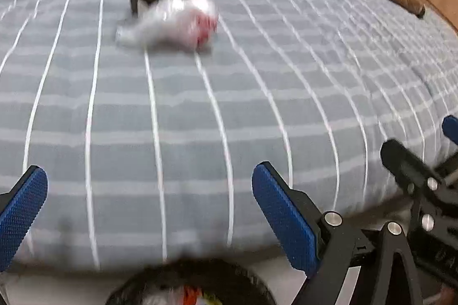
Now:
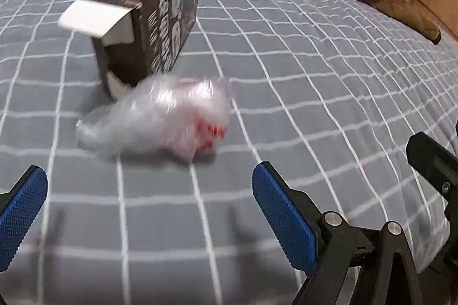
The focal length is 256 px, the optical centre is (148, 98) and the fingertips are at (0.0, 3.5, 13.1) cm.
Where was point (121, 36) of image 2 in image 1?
out of view
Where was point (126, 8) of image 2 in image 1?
out of view
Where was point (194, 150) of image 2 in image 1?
[196, 40]
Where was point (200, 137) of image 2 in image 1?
[199, 28]
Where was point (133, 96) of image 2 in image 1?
[157, 4]
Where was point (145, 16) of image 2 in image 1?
out of view
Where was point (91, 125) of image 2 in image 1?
[127, 26]
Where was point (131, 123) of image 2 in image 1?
[155, 19]
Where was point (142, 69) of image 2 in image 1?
out of view
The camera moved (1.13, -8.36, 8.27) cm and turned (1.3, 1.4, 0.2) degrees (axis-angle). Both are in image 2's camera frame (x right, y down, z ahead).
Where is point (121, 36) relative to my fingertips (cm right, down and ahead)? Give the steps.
Match in image 1: out of view, so can't triangulate
Depth by eye ≈ 15.8 cm
Right of the camera = (x − centre x) × depth ÷ focal length = (121 − 148) × 15.8 ÷ 256 = -1.7 cm
Down from the camera = (y − centre y) × depth ÷ focal length = (36 − 98) × 15.8 ÷ 256 = -3.8 cm
From the fingertips = (right, down, depth) − fingertips = (-1.7, -3.8, 15.8) − (0.0, 3.5, 13.1) = (-1.7, -7.3, 2.7) cm
If I closed now, would that point be between the fingertips? no
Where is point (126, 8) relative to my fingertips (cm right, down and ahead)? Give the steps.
Match in image 1: out of view, so can't triangulate
Depth by eye ≈ 13.9 cm
Right of the camera ≈ -1.3 cm
Down from the camera ≈ -5.2 cm
From the fingertips = (right, down, depth) − fingertips = (-1.3, -5.2, 13.9) − (0.0, 3.5, 13.1) = (-1.3, -8.7, 0.8) cm
If I closed now, would that point be between the fingertips? no
